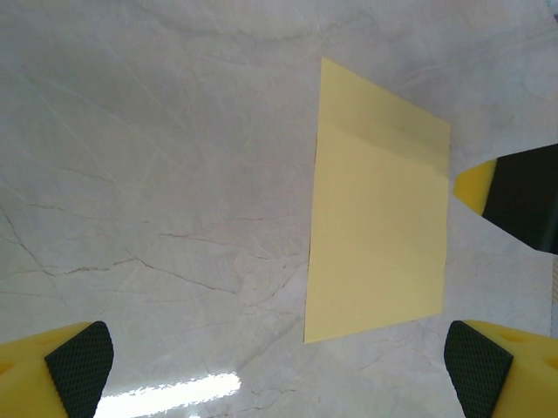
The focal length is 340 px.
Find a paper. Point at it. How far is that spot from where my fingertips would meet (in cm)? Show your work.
Where the fingertips would meet: pixel (276, 339), depth ≈ 9.3 cm
Paper: pixel (377, 266), depth ≈ 27.7 cm
Ahead = object depth − fingertip depth = 27.7 − 9.3 = 18.4 cm
Right of the fingertips ≈ 8.3 cm
Down from the fingertips ≈ 1.0 cm
Total distance = √(ahead² + right² + down²) = √(18.4² + 8.3² + 1.0²) = 20.2 cm
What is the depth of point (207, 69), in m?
0.182
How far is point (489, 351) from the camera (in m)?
0.075
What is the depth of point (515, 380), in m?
0.067
